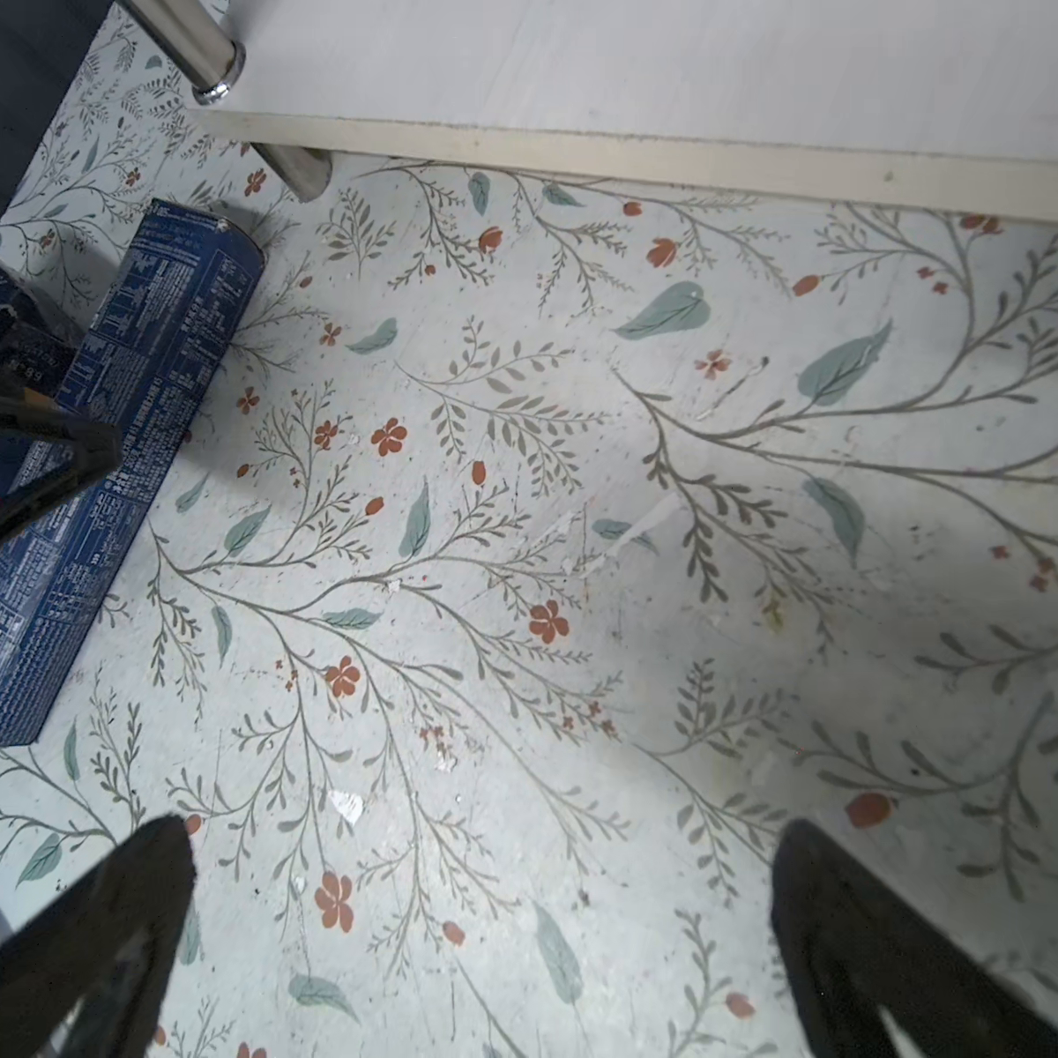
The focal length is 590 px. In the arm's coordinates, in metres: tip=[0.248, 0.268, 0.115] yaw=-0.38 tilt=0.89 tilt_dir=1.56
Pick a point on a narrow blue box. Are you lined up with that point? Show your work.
Narrow blue box: pixel (20, 611)
Where the gripper would land if lowered straight down: (623, 805)
Gap right in the picture ~ -0.275 m
Gap up in the picture ~ 0.071 m
Picture right, in the arm's axes = (cos(yaw), sin(yaw)) = (cos(-0.38), sin(-0.38)) = (0.929, -0.371)
Picture up, in the arm's axes = (-sin(yaw), cos(yaw)) = (0.371, 0.929)
Move = gap right * picture right + gap up * picture up = -0.275 * (0.929, -0.371) + 0.071 * (0.371, 0.929) = (-0.229, 0.168) m
Target = tip + move = (0.248, 0.268) + (-0.229, 0.168) = (0.019, 0.436) m
Distance to move = sqrt((-0.229)**2 + 0.168**2) = 0.284 m
Lined up (within 0.02 m)? 0.284 >= 0.02, so no
